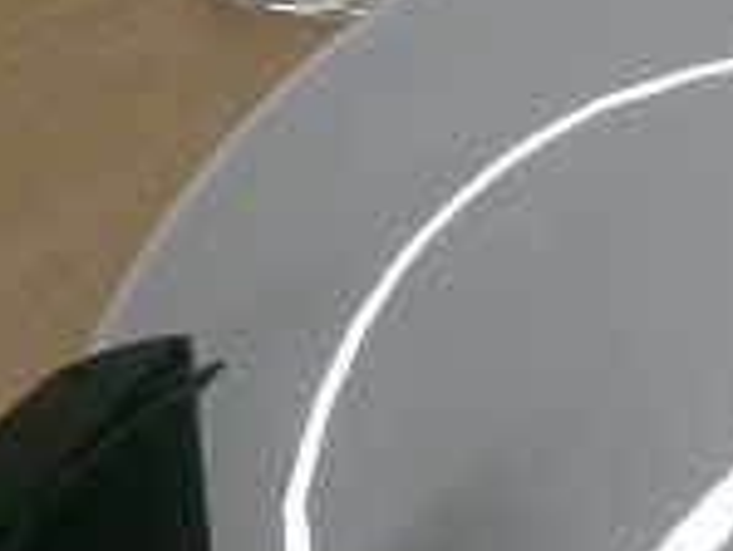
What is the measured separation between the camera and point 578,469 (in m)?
0.128

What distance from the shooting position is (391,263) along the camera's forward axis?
14.8 centimetres

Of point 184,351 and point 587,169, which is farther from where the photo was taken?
point 587,169

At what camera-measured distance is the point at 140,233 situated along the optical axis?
179 mm

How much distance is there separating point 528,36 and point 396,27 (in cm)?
1.9

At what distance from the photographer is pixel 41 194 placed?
19.0cm

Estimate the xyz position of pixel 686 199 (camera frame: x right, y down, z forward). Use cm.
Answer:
(4.4, -1.1, 14.4)

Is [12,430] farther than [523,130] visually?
No

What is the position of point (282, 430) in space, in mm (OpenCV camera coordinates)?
(-10, 20, 137)

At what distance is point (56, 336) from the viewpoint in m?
0.172

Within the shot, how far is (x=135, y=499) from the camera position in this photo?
83 mm

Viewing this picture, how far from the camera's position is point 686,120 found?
0.492 feet

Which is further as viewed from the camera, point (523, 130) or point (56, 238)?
point (56, 238)

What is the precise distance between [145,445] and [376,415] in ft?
0.186

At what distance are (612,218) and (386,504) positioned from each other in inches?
1.97

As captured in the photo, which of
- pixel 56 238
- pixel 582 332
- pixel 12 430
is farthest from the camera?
pixel 56 238

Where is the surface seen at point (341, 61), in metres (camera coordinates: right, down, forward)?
(-0.003, -0.030, 0.154)

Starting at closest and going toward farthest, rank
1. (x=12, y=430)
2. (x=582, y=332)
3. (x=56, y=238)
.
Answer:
(x=12, y=430), (x=582, y=332), (x=56, y=238)

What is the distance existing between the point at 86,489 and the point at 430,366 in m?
0.070

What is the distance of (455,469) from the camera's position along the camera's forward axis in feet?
0.432

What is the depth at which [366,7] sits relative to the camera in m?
0.192

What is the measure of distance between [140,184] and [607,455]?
96mm

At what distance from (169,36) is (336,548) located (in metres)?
0.112
